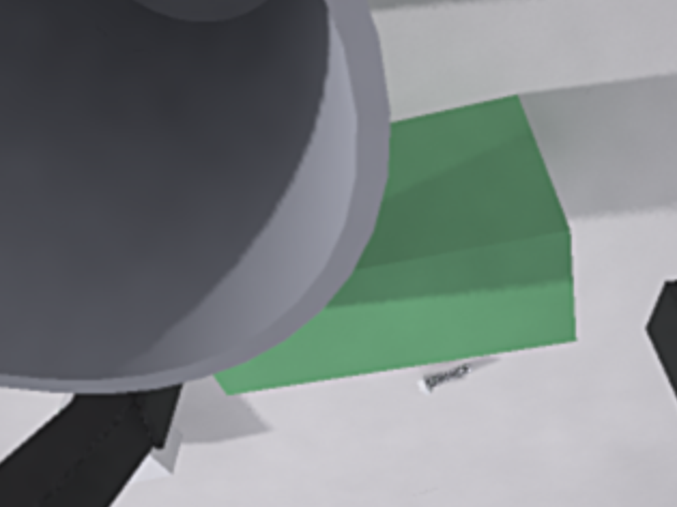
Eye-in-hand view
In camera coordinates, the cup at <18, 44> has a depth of 10.8 cm.
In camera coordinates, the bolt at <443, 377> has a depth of 22.7 cm.
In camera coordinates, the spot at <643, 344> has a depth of 21.6 cm.
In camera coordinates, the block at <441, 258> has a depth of 11.7 cm.
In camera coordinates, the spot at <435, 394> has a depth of 24.1 cm.
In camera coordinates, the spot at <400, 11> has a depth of 13.7 cm.
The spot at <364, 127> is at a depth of 5.3 cm.
